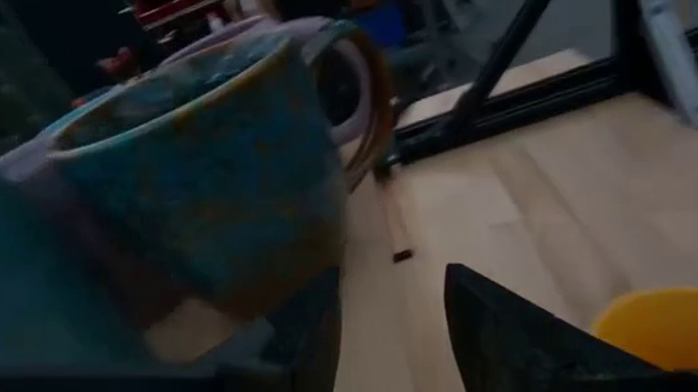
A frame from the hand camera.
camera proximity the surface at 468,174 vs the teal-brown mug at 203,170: The teal-brown mug at 203,170.
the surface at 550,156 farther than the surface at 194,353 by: 0.277 metres.
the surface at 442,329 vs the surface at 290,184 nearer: The surface at 290,184.
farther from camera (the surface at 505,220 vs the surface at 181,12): The surface at 181,12.
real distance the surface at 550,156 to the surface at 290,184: 0.392 metres.
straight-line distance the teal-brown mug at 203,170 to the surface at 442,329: 0.248 metres.
